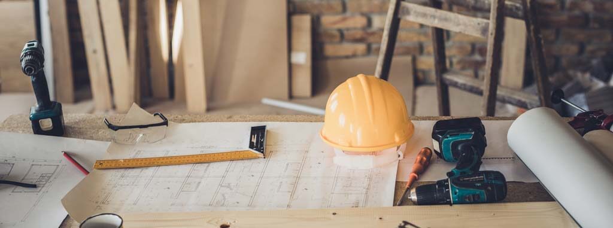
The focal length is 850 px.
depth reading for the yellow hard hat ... 1.95 m
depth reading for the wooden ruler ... 2.01 m
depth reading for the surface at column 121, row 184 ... 1.91 m
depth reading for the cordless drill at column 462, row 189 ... 1.78 m
